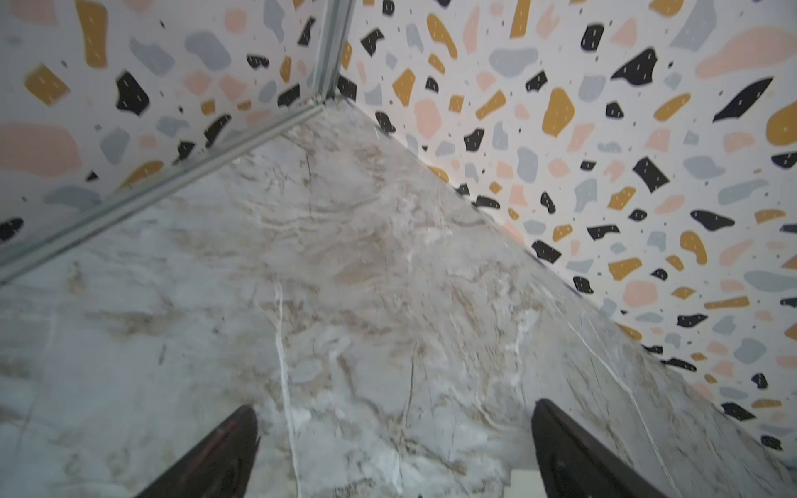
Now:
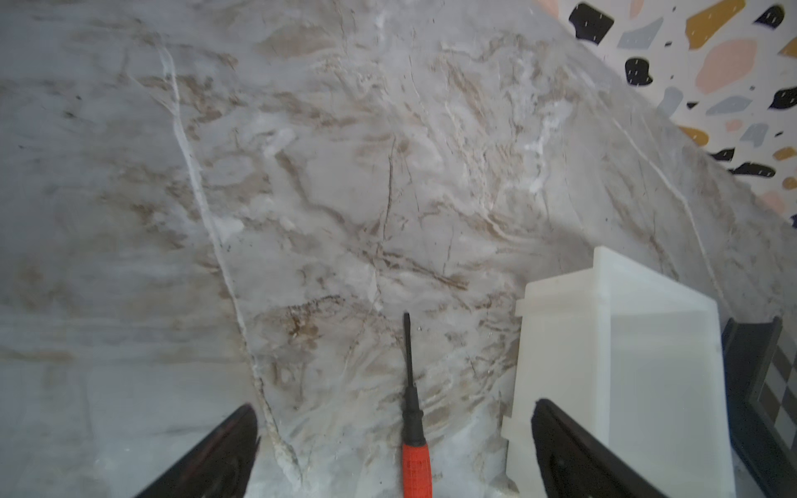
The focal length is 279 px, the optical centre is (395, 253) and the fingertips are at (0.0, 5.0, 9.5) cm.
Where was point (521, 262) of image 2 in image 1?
[506, 449]
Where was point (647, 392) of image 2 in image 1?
out of view
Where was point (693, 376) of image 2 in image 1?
out of view
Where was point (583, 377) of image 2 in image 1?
out of view
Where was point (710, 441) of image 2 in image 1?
out of view
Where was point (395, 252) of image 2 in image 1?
[413, 439]
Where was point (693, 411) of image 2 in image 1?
out of view
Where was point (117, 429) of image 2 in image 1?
out of view
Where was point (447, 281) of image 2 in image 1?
[451, 467]
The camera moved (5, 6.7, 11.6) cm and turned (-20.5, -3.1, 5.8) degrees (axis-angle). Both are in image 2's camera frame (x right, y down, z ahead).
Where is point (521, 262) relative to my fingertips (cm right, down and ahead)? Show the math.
Match in image 1: (506, 449)
Lens distortion: small, but non-square pixels can throw off triangulation
Depth by eye ≈ 26.1 cm
Right of the camera = (x − centre x) × depth / focal length = (521 − 395) × 26.1 / 279 = 11.8 cm
Down from the camera = (y − centre y) × depth / focal length = (262 − 253) × 26.1 / 279 = 0.8 cm
Offset = (right, down, depth) − fingertips = (11.8, 0.8, 26.1) − (0.0, 5.0, 9.5) = (11.8, -4.2, 16.6) cm
Between the fingers? no
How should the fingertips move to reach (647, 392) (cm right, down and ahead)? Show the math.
Match in image 1: out of view, so can't triangulate
Depth by eye ≈ 22.6 cm
Right of the camera ≈ 20.5 cm
Down from the camera ≈ 10.5 cm
Offset = (right, down, depth) − fingertips = (20.5, 10.5, 22.6) − (0.0, 5.0, 9.5) = (20.5, 5.5, 13.1) cm
Between the fingers? no
